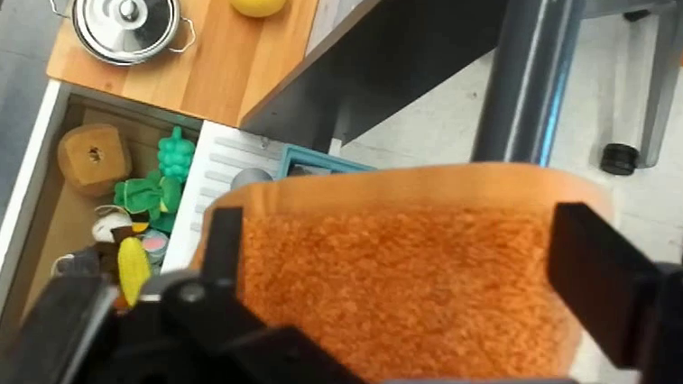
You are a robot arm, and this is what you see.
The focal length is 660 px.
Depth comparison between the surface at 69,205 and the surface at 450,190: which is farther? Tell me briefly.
The surface at 69,205, by depth.
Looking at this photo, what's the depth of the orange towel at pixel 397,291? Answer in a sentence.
I'd estimate 0.186m.
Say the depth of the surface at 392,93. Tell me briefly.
About 0.401m from the camera.
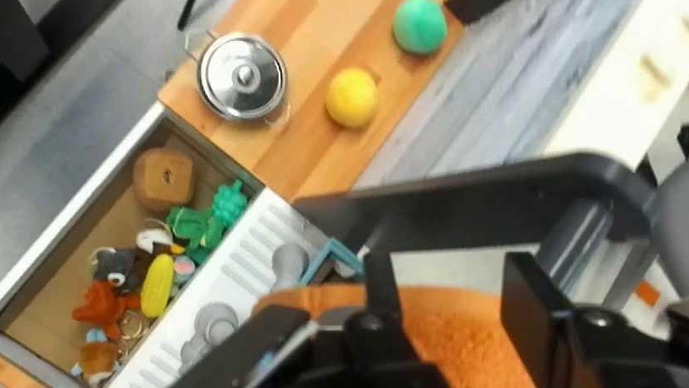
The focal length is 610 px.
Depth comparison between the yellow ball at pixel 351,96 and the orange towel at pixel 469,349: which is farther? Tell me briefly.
The yellow ball, by depth.
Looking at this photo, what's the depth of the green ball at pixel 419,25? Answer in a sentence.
I'd estimate 0.752m.
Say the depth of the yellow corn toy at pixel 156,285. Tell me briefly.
About 0.737m from the camera.
